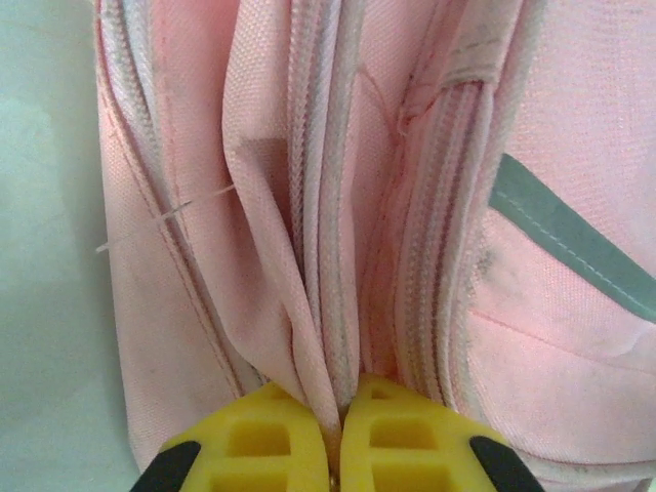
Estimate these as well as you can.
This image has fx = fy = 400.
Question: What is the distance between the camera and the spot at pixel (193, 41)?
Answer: about 8.1 cm

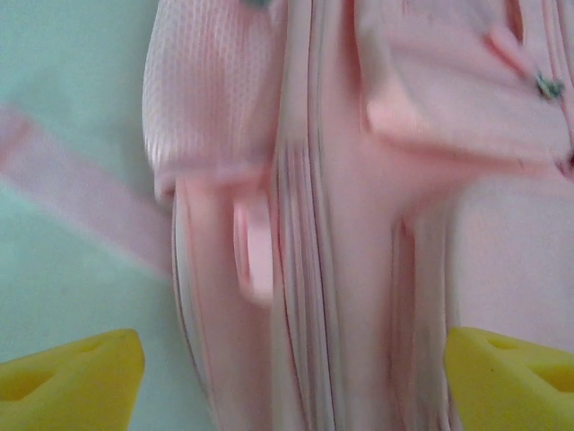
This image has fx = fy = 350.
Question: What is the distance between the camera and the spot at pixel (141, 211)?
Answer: about 15.9 cm

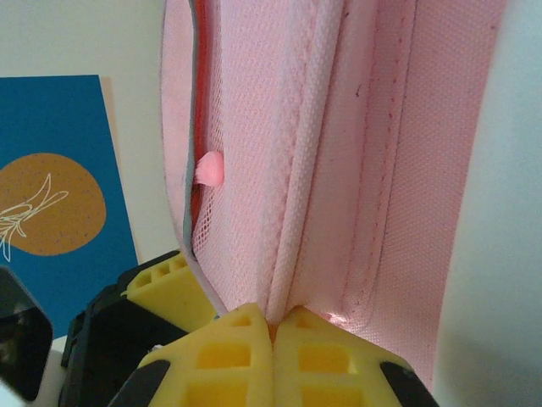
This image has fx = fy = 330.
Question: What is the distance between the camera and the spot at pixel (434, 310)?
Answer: about 9.7 cm

